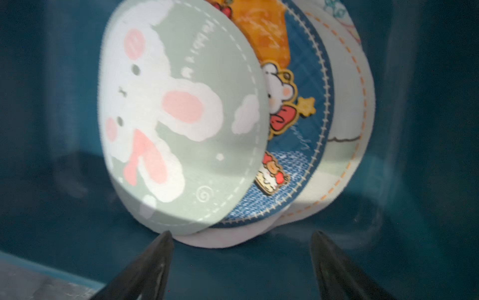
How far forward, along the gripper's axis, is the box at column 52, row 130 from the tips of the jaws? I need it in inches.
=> ~3.8 in
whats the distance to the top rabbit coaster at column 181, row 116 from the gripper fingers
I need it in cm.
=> ~9.2 cm
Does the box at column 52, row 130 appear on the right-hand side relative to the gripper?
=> no
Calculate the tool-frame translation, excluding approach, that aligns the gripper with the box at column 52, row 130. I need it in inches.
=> left: 7.6 in, up: 1.0 in
